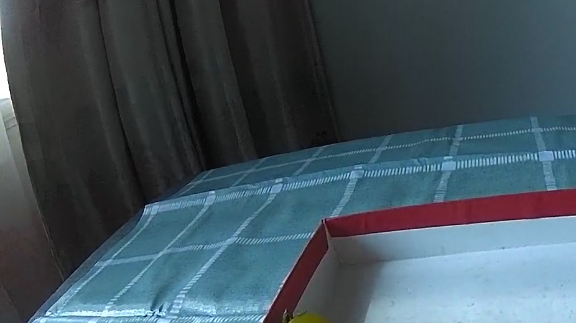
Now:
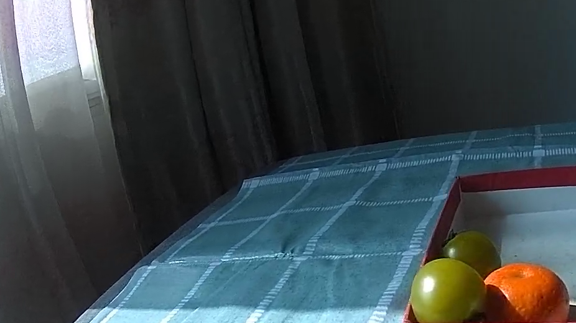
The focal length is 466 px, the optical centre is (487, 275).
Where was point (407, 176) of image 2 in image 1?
[298, 200]
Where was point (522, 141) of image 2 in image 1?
[435, 150]
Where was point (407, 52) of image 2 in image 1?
[342, 41]
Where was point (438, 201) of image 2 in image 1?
hidden
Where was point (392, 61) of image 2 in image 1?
[326, 52]
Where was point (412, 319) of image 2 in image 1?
out of view
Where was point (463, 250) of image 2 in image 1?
out of view
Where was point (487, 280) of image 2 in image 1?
out of view
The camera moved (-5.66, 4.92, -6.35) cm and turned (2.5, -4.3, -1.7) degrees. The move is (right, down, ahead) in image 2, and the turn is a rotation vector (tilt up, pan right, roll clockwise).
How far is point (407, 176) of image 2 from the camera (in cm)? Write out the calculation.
In image 1: (298, 200)
Lens distortion: too large to triangulate
Depth ~ 47.6 cm
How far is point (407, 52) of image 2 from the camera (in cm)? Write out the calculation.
In image 1: (342, 41)
Lens distortion: too large to triangulate
Depth ~ 118.6 cm
